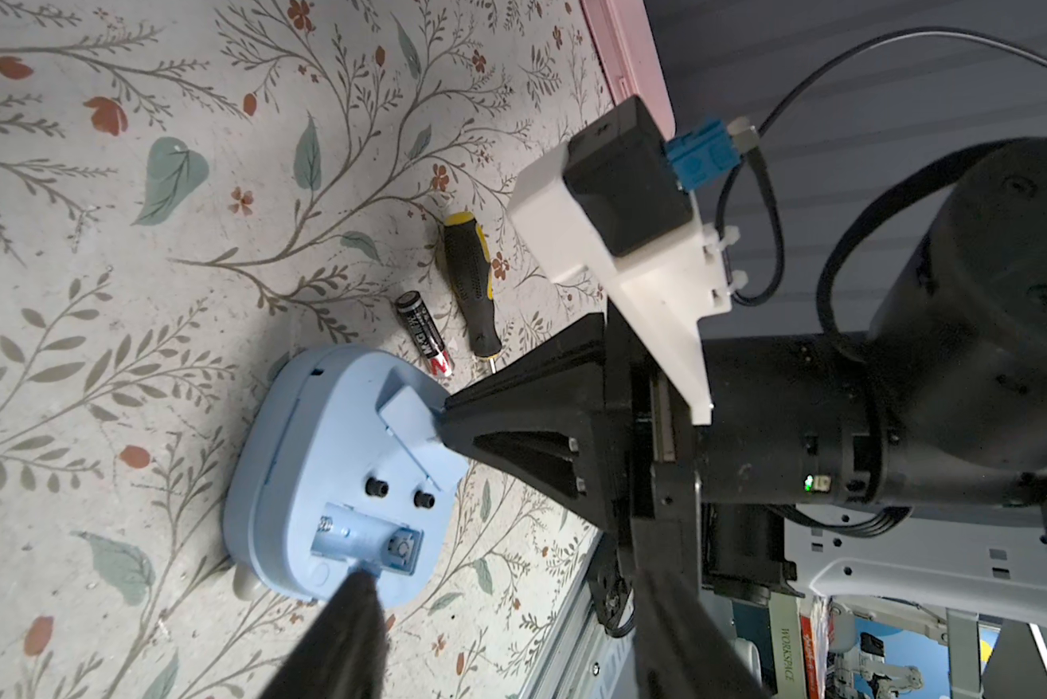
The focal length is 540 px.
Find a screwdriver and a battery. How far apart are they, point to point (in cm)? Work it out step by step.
Screwdriver: at (465, 245), depth ≈ 29.1 cm
Battery: at (412, 308), depth ≈ 26.9 cm
Offset across the image ≈ 4.0 cm
Depth offset = 29.1 − 26.9 = 2.2 cm
Total distance = √(offset across the image² + depth offset²) = √(4.0² + 2.2²) = 4.6 cm
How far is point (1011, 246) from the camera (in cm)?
11.1
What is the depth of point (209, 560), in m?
0.191
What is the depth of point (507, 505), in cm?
35.0
